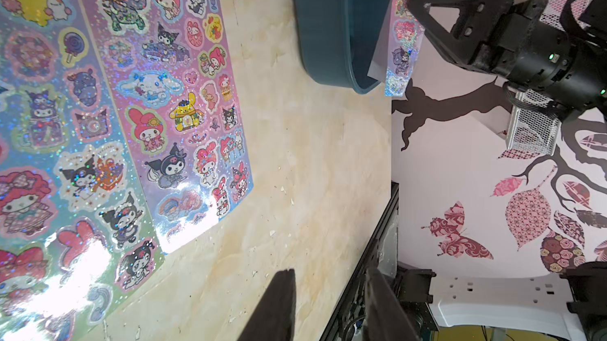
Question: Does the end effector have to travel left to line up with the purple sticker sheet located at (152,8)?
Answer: yes

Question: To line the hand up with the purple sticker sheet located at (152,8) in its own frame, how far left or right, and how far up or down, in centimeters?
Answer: left by 9.9, up by 7.7

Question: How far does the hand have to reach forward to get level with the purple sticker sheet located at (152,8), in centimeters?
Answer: 10.7

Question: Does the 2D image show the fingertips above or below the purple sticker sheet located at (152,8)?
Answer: below

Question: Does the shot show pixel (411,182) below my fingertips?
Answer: no

